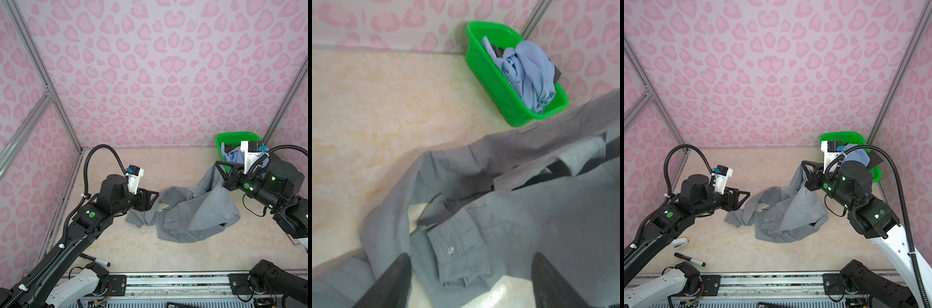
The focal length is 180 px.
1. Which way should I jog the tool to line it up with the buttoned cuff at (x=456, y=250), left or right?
left
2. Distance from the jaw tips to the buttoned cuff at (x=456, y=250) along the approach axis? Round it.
about 13 cm
